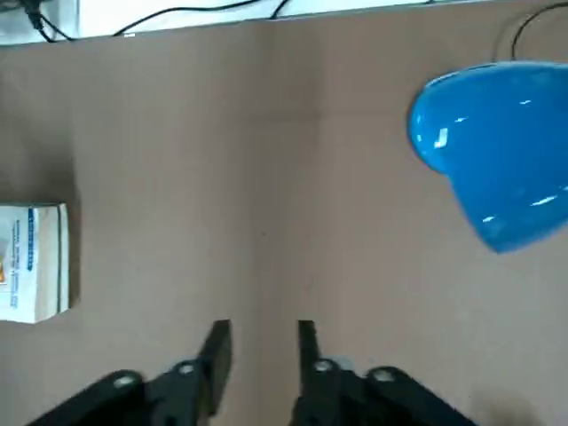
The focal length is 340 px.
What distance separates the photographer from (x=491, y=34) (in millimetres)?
441

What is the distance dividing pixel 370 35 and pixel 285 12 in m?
0.123

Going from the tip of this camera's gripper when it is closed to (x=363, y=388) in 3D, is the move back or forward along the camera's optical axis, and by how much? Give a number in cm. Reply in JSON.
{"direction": "back", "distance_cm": 5.1}

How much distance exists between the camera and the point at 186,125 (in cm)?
50.1

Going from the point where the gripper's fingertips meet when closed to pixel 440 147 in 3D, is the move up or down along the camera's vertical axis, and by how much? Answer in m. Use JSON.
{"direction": "up", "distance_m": 0.086}

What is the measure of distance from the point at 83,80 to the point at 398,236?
0.521 meters

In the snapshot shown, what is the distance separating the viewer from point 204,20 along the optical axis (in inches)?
19.42

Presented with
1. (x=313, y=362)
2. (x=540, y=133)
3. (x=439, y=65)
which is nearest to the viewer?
(x=313, y=362)

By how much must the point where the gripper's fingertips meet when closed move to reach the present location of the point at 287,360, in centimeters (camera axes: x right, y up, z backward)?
(1.1, -15.7, -34.1)

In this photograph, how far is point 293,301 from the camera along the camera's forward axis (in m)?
0.492

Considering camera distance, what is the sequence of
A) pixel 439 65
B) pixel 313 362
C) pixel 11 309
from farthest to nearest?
pixel 11 309
pixel 439 65
pixel 313 362

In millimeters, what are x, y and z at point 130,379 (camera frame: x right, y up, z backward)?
(-47, -51, -105)

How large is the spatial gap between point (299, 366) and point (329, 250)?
0.571 feet

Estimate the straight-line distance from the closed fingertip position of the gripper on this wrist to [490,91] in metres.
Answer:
0.152

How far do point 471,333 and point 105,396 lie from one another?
1.598 feet

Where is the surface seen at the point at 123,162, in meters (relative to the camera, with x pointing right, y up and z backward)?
(-0.244, 0.078, -0.517)

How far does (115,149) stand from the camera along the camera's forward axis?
0.518 meters

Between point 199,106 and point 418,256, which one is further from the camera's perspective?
point 199,106

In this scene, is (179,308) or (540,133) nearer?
(540,133)

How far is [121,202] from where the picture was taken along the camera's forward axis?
52.0 cm

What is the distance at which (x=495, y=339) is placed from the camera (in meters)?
0.457

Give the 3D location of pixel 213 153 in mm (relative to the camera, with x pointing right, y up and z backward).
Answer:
(-104, 89, -498)

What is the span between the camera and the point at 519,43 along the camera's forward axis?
43.7 cm

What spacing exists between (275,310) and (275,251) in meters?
0.085

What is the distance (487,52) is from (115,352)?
0.685m

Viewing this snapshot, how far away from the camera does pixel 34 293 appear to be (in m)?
0.488

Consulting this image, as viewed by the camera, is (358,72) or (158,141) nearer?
(358,72)
